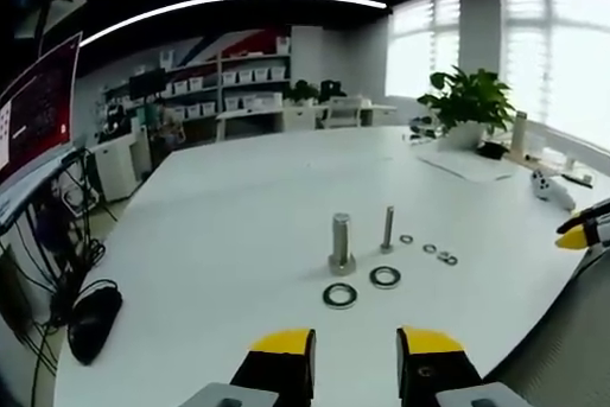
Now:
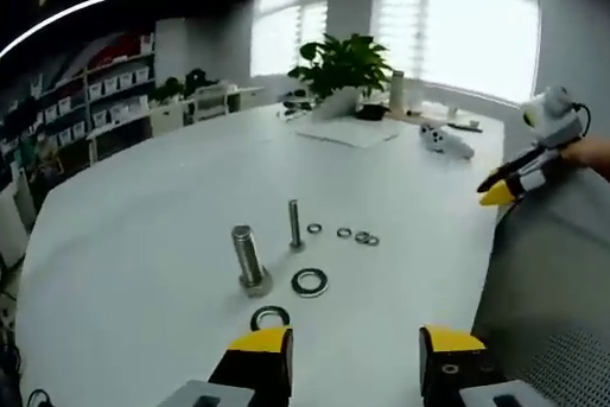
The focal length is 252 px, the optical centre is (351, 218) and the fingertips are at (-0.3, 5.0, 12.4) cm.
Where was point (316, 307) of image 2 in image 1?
[384, 298]
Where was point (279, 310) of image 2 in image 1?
[351, 289]
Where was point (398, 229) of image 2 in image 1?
[479, 258]
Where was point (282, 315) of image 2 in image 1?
[352, 293]
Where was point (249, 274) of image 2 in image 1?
[339, 254]
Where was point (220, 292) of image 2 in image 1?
[307, 263]
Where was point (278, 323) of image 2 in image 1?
[345, 298]
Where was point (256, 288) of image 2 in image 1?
[340, 268]
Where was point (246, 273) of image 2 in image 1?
[336, 252]
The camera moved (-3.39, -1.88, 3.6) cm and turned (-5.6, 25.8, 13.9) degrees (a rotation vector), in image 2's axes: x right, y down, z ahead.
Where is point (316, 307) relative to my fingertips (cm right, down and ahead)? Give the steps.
Same point in image 1: (384, 298)
Lens distortion: too large to triangulate
Depth by eye ~ 21.1 cm
Right of the camera ~ -3.1 cm
Down from the camera ~ 7.9 cm
Offset = (right, down, depth) - fingertips = (-3.1, 7.9, 21.1) - (-0.3, 5.0, 12.4) = (-2.8, 2.9, 8.7) cm
Would closing now pinch that exact spot? no
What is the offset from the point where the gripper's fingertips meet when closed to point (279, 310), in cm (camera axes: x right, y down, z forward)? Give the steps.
Same point in image 1: (351, 289)
Lens distortion: too large to triangulate
Depth by eye ~ 20.4 cm
Right of the camera ~ -6.3 cm
Down from the camera ~ 8.0 cm
Offset = (right, down, depth) - fingertips = (-6.3, 8.0, 20.4) - (-0.3, 5.0, 12.4) = (-6.0, 3.0, 8.0) cm
Would closing now pinch that exact spot? no
